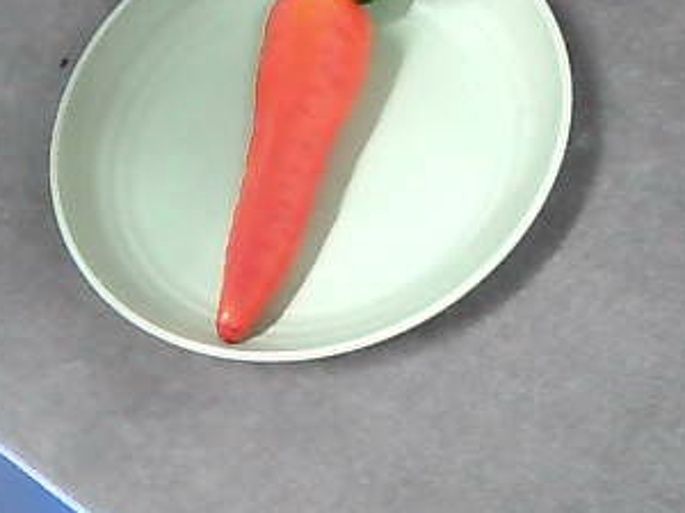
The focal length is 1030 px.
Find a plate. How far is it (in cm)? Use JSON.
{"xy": [457, 144], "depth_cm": 40.0}
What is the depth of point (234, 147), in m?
0.428
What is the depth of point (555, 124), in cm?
36.9
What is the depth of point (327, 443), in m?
0.375
